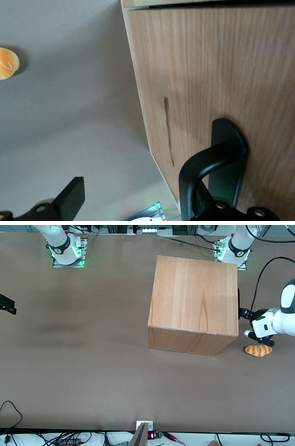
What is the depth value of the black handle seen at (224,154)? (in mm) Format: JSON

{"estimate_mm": 116}

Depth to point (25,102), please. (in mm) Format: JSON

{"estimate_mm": 304}

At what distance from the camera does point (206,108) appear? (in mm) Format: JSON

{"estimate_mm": 138}

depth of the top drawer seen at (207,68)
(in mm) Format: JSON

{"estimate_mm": 122}

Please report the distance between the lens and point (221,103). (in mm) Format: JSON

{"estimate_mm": 118}

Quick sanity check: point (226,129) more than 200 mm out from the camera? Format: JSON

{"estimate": false}

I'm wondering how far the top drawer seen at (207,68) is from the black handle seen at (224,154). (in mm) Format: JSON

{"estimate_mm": 59}

